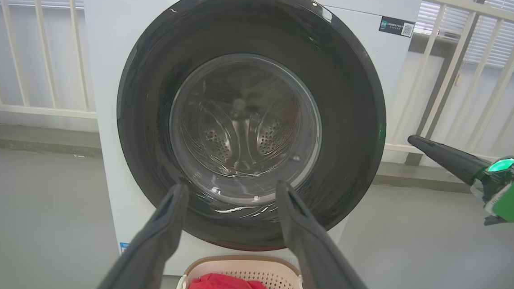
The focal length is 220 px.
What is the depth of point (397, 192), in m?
1.330
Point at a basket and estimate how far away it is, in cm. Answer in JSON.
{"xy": [267, 270], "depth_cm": 58.9}
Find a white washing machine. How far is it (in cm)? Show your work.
Pixel: (245, 79)
Endpoints: (100, 134), (385, 134)
Size in the image = 385 − 100 = 285 px
Physical size ≈ 56.9 cm
Distance = focal length × physical size ÷ size in the image = 220 × 56.9 ÷ 285 = 43.9 cm
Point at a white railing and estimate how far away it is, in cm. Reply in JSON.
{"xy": [89, 113], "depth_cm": 126.6}
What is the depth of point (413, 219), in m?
1.098
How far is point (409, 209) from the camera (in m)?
1.176
